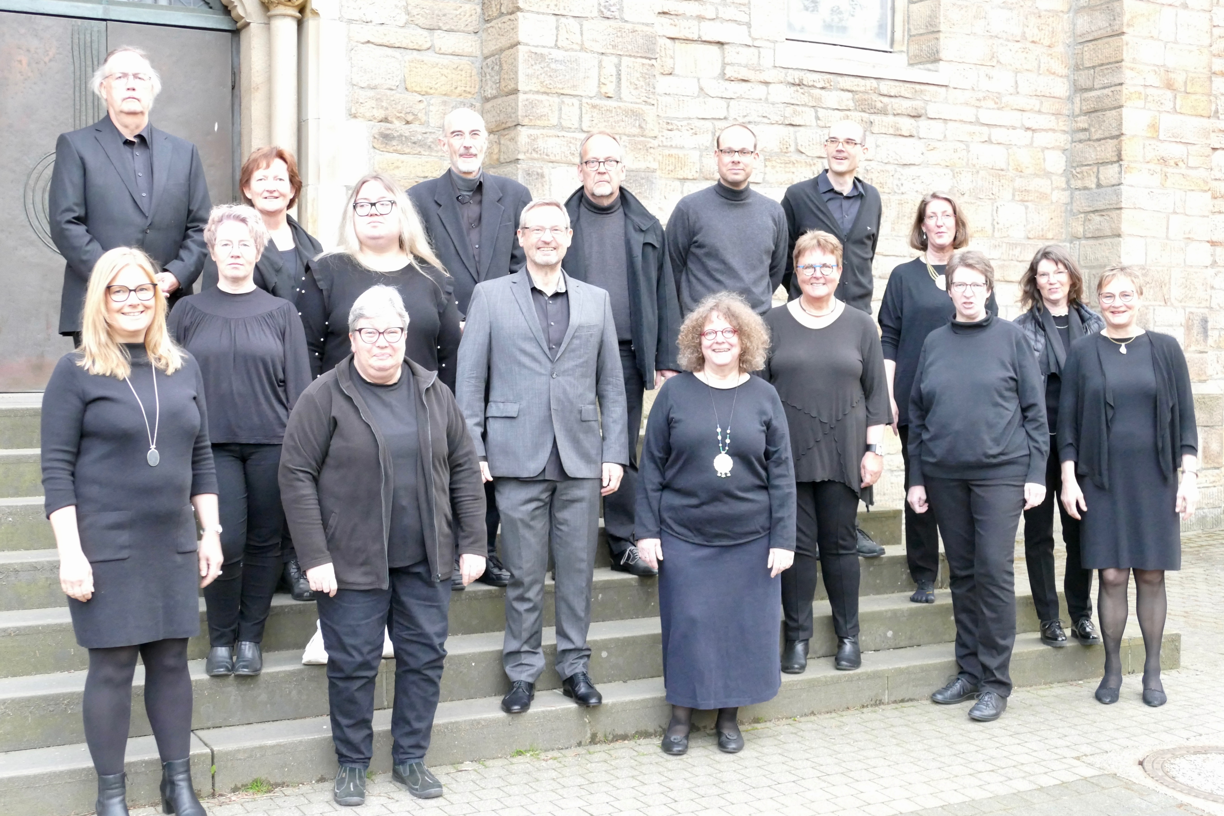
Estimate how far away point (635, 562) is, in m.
6.180
